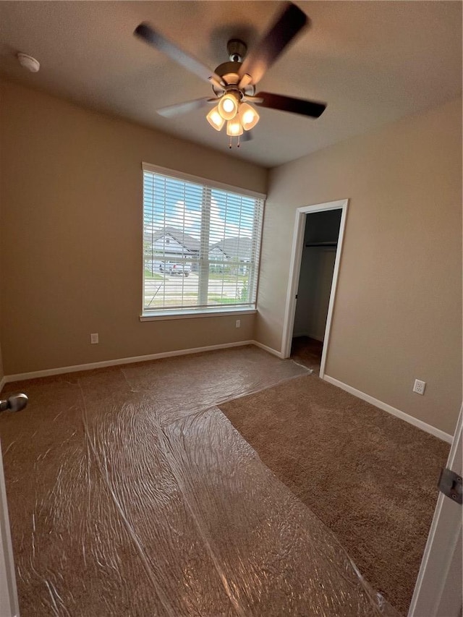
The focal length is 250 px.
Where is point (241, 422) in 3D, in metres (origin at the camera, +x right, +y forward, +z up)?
(0.09, 2.19, -0.99)

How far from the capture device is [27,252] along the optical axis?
2453 millimetres

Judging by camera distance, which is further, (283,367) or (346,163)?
(283,367)

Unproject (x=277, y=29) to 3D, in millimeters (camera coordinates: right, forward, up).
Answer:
(209, 1143, 1269)

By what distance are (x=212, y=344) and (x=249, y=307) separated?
34.4 inches

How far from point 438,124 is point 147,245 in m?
3.02

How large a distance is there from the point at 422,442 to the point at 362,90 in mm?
2890

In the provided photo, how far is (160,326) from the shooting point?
3352 millimetres

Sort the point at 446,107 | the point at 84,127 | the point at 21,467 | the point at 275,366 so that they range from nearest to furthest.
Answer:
1. the point at 21,467
2. the point at 446,107
3. the point at 84,127
4. the point at 275,366

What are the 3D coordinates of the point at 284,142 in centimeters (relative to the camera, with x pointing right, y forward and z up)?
(61, 288, 190)

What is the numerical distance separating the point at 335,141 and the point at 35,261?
342cm

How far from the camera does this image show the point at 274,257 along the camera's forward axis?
3.77 m

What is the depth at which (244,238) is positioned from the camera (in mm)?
3826

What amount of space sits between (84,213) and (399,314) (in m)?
3.35

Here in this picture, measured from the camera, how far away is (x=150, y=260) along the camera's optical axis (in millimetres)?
3152

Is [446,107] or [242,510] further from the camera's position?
[446,107]

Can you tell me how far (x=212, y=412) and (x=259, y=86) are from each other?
2800mm

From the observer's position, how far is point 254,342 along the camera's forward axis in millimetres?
4230

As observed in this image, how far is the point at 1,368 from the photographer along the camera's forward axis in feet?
8.16

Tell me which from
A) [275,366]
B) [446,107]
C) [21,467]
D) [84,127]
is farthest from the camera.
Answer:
[275,366]

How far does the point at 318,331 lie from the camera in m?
4.88

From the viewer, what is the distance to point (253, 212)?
3852mm

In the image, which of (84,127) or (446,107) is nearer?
(446,107)
